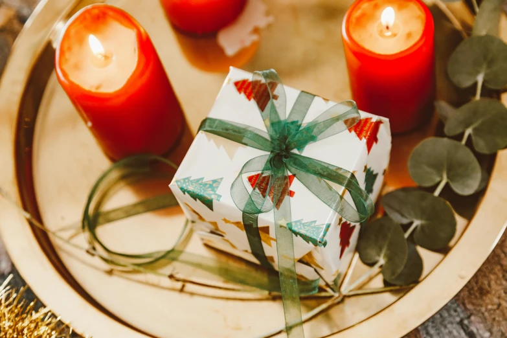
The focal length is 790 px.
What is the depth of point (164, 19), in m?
0.59
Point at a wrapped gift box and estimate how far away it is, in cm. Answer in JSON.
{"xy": [305, 208], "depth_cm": 45.0}
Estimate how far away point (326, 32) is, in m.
0.57
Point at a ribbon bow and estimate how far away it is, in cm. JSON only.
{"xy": [278, 176], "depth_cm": 45.8}
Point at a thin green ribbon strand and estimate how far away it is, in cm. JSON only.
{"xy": [155, 203], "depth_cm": 54.1}
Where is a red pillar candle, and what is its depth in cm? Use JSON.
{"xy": [117, 82], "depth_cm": 49.2}
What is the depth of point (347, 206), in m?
0.45
